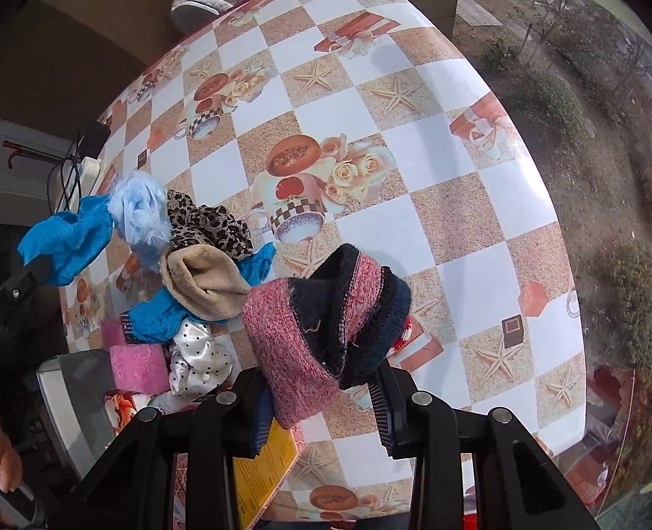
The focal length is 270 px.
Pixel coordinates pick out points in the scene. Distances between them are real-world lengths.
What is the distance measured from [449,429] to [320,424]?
0.640 feet

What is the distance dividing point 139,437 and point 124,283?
0.324 m

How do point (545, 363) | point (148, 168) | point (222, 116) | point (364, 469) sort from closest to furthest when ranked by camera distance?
point (545, 363) < point (364, 469) < point (222, 116) < point (148, 168)

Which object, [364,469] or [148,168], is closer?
[364,469]

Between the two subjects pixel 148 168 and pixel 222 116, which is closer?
pixel 222 116

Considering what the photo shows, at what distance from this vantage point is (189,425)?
0.066 metres

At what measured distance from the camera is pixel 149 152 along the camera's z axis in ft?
0.942

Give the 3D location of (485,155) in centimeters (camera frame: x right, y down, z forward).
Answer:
(14.0, -9.7, 19.4)

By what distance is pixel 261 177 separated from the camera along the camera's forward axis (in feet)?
0.799

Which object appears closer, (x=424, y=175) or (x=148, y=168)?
(x=424, y=175)

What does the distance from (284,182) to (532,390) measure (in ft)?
0.984

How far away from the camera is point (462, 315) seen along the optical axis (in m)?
0.196

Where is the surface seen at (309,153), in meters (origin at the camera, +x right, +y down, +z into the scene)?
(-0.015, -0.102, 0.233)

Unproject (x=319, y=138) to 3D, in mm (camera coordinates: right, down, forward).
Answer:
(-6, -118, 232)

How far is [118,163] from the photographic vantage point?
0.308 meters

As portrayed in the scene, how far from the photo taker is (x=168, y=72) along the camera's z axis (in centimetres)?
29.4

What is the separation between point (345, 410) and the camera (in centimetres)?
21.7

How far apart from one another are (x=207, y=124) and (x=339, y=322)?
0.958ft

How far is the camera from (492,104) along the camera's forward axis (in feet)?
0.625

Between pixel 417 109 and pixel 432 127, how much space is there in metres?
0.023

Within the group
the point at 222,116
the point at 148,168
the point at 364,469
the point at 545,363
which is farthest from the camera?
the point at 148,168

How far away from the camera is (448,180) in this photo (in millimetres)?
203

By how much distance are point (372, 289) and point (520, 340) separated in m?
0.181
